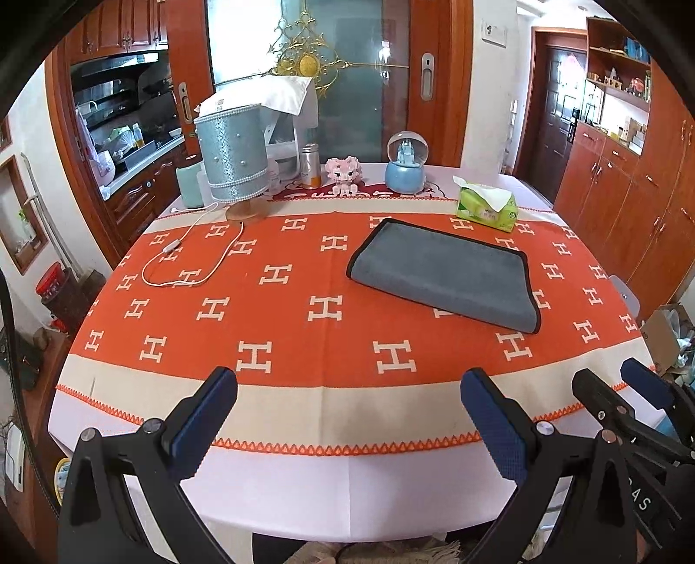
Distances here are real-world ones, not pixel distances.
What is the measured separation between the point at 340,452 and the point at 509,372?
0.227 metres

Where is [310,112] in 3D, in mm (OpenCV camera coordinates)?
(-100, -523, 638)

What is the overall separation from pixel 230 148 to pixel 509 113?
83.8 cm

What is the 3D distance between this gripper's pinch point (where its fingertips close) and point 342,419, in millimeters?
163

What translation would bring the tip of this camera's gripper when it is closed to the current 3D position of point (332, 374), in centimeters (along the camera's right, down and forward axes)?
(-1.4, 5.8, 16.8)

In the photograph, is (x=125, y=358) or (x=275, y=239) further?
(x=275, y=239)

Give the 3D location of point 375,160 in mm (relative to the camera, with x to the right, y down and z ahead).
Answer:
(100, -453, 825)

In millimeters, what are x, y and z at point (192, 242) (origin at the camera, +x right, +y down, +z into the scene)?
(-326, -110, 497)

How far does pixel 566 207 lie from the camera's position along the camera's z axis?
157.9cm

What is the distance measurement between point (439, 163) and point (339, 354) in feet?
2.471

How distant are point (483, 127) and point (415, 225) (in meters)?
0.545

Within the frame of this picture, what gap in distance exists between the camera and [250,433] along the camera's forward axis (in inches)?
9.77

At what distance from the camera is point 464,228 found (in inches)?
19.73

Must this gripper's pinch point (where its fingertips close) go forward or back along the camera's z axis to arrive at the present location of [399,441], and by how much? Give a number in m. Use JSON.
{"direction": "forward", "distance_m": 0.111}

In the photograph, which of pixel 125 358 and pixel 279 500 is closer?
pixel 279 500

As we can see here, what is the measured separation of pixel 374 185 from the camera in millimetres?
639

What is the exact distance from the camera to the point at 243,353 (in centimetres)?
31.8

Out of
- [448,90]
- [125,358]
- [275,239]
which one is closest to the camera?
[125,358]

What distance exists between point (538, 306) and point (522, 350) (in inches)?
4.10

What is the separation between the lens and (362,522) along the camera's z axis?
0.184m

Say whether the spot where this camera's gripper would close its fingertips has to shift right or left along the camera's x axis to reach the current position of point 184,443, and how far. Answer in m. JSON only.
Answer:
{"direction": "left", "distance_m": 0.051}

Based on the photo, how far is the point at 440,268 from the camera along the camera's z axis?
1.313 feet

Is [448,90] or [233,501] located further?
[448,90]

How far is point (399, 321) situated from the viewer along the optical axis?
348 mm

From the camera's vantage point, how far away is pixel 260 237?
1.603ft

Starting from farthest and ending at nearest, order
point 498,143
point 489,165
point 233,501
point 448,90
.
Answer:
point 489,165 → point 498,143 → point 448,90 → point 233,501

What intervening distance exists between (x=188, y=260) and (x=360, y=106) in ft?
2.193
